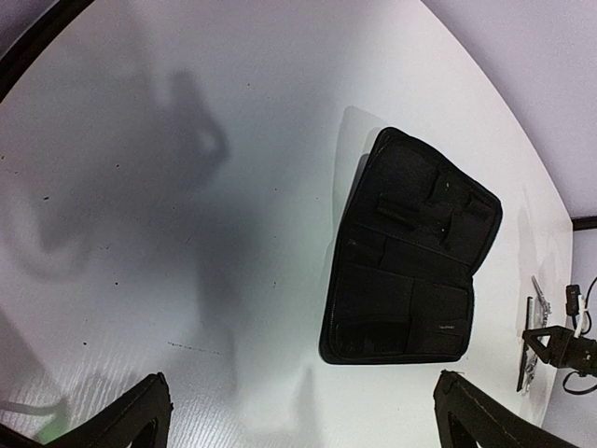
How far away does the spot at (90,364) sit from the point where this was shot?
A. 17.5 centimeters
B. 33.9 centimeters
A
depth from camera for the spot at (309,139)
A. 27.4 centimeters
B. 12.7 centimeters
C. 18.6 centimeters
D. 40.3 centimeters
A
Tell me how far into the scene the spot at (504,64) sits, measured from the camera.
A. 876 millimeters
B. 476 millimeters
B
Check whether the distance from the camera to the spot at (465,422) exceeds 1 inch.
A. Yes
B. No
A
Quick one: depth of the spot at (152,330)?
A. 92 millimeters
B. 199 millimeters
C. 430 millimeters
B
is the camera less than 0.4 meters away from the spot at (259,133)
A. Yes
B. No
A
